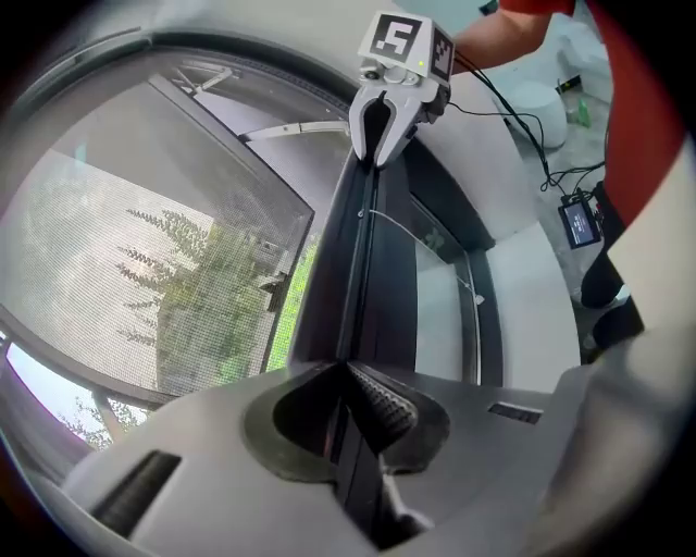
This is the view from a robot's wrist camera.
Question: The surface at column 477, row 292 to the surface at column 295, row 355, how far?
Answer: ~76.1 centimetres.

Question: Which has the lower depth value, the surface at column 401, row 236 or the surface at column 283, row 140?
Answer: The surface at column 401, row 236.

Question: does the camera sit more than 50 centimetres from the surface at column 230, row 327
Answer: No.

Question: How much distance separates the camera from the surface at column 295, row 355?
Answer: ~10.8 centimetres.

Question: What is the depth value of the surface at column 230, row 221?
Answer: ~37.9 centimetres.

